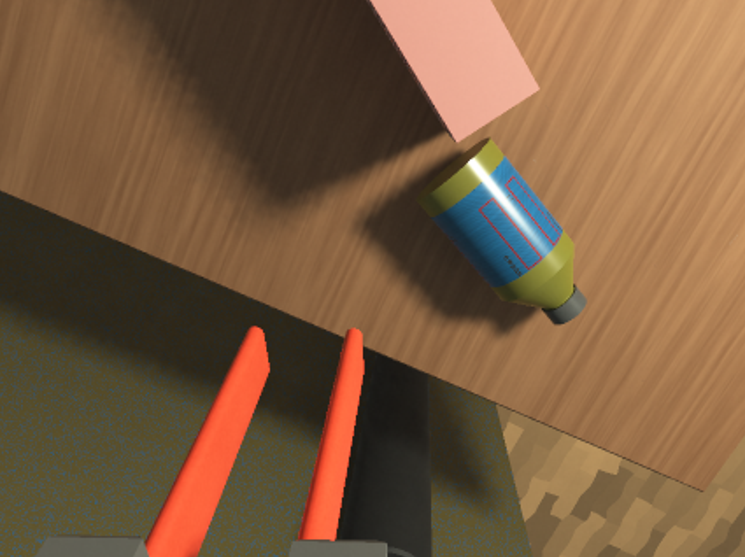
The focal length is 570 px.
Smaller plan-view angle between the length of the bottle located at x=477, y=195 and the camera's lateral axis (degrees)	48
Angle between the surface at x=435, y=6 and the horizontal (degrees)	0
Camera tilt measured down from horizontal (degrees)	72
